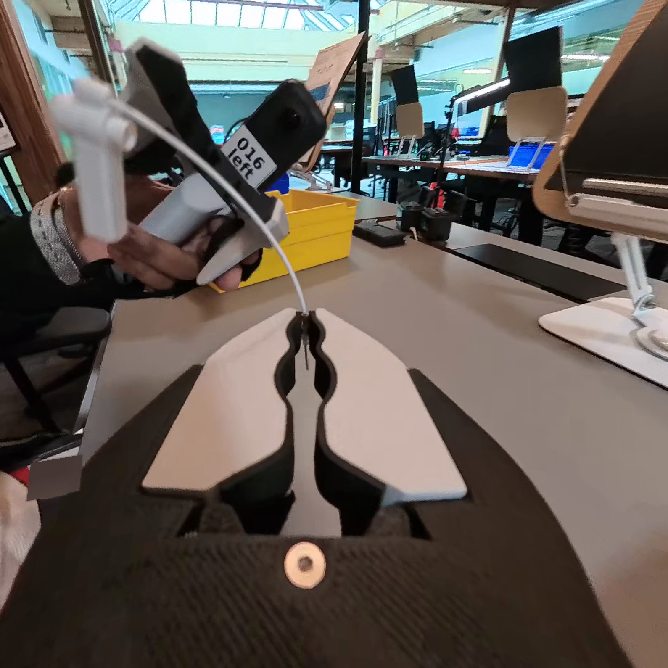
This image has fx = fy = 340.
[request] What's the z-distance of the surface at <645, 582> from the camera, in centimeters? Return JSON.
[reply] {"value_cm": 19.0}
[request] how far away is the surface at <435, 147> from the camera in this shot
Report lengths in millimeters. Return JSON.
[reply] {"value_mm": 2910}
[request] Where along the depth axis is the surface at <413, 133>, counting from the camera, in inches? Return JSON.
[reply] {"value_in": 103.9}
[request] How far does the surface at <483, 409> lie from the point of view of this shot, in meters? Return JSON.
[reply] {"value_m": 0.298}
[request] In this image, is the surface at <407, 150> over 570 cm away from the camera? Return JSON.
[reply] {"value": false}
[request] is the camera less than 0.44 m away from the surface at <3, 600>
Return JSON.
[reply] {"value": true}
